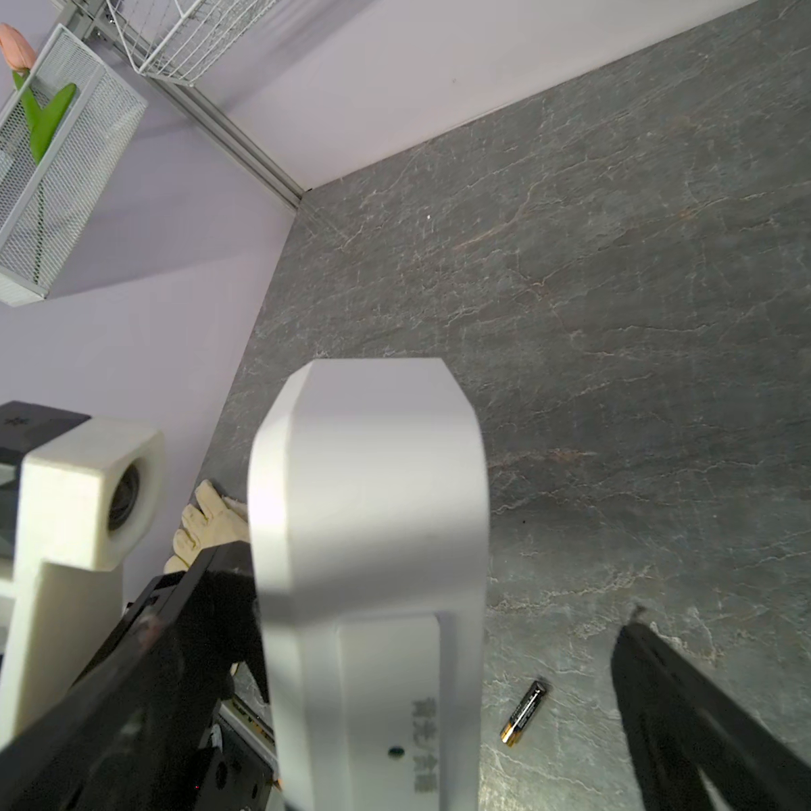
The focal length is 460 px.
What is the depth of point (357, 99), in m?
0.65
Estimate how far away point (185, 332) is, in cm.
73.0
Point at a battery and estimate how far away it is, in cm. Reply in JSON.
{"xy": [523, 711], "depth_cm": 31.4}
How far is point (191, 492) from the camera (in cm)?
72.2
